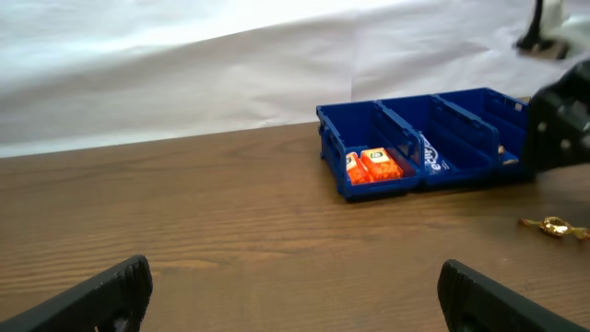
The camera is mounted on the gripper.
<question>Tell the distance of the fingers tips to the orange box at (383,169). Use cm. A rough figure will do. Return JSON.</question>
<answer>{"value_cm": 33}</answer>
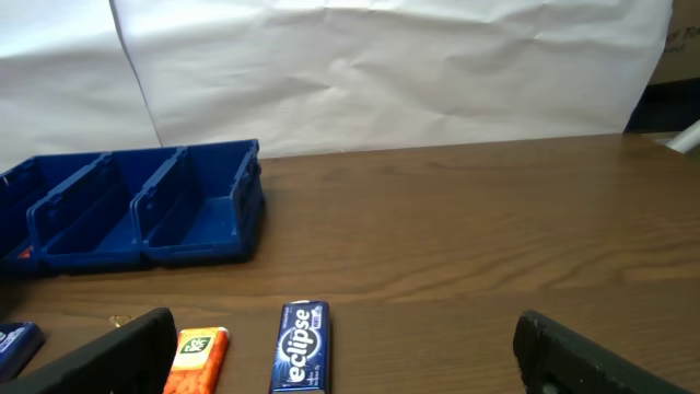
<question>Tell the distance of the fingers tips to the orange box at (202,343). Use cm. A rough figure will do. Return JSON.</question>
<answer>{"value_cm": 22}</answer>
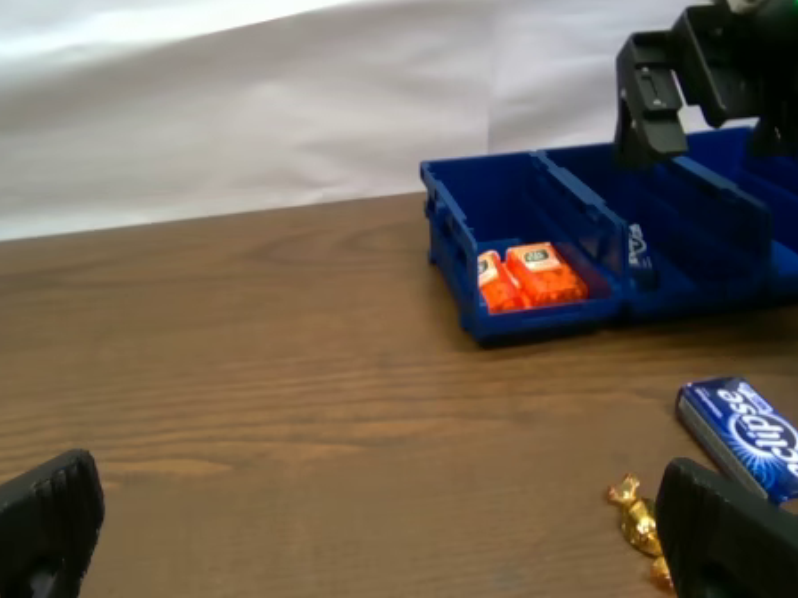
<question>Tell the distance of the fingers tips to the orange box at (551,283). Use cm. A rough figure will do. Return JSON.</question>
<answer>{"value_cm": 33}</answer>
